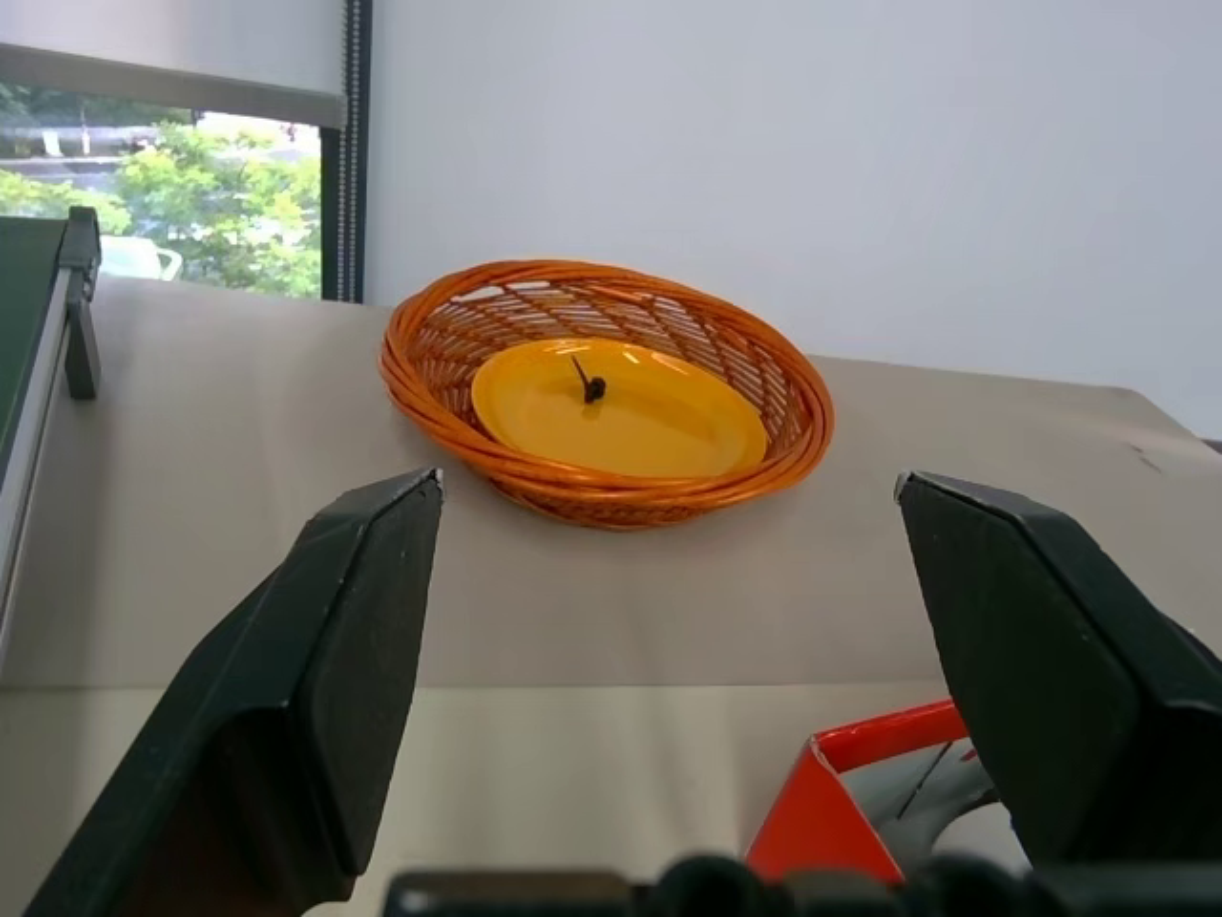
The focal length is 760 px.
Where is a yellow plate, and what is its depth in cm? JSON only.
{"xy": [611, 407], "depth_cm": 50.1}
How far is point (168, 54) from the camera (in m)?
0.577
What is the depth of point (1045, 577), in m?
0.072
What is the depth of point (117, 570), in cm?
33.3
